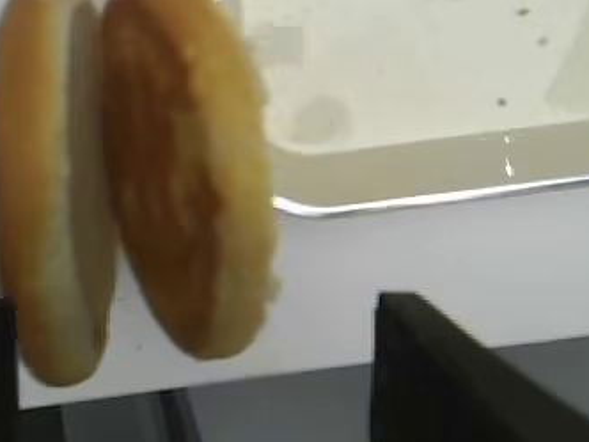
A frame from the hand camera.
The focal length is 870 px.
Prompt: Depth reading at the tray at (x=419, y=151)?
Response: 254 mm.

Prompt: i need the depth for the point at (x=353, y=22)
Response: 242 mm.

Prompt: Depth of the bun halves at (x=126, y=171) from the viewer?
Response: 204 mm.

